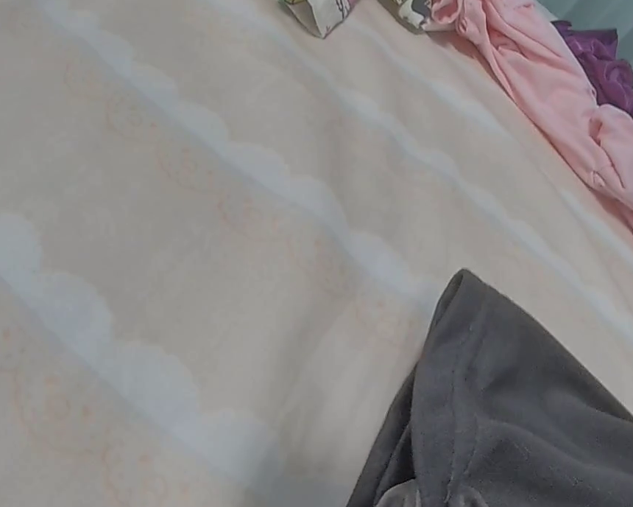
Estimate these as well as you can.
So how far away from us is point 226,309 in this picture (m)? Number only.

0.111

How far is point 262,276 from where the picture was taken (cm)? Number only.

12.0

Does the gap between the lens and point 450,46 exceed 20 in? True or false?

False.

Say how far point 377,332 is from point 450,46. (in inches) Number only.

11.0

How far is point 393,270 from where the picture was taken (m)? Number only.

0.137

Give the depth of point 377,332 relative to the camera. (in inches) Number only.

4.7

